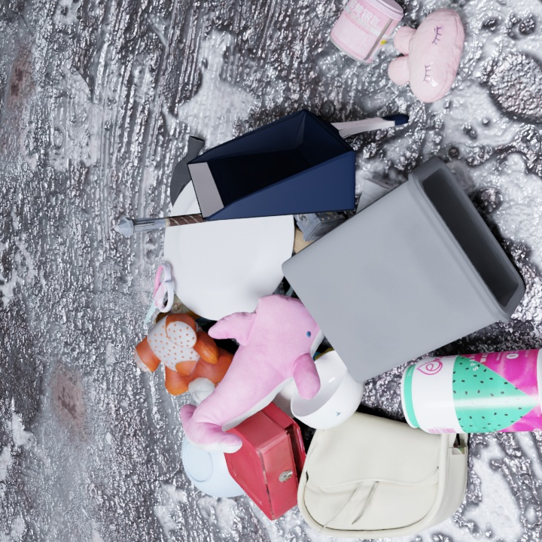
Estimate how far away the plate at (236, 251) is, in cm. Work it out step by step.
Edges: (164, 236), (283, 276)
Real size parallel to the image plane ≈ 18.8 cm
Apparent size = √((283 - 164)² + (276 - 236)²) = 126 px
Focal length ≈ 690 px
Distance = focal length · real size / apparent size = 690 · 18.8 / 126 = 103.0 cm
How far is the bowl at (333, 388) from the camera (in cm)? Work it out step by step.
Edges: (340, 358), (295, 418)
Real size parallel to the image plane ≈ 9.7 cm
Apparent size = √((340 - 295)² + (418 - 358)²) = 75 px
Distance = focal length · real size / apparent size = 690 · 9.7 / 75 = 89.2 cm
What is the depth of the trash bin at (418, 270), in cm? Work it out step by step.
Edges: (326, 337), (488, 226)
Real size parallel to the image plane ≈ 23.4 cm
Apparent size = √((488 - 326)² + (337 - 226)²) = 196 px
Distance = focal length · real size / apparent size = 690 · 23.4 / 196 = 82.4 cm
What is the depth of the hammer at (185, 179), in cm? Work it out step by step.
Edges: (188, 140), (303, 249)
Real size parallel to the image plane ≈ 24.1 cm
Apparent size = √((303 - 188)² + (249 - 140)²) = 158 px
Distance = focal length · real size / apparent size = 690 · 24.1 / 158 = 105.2 cm
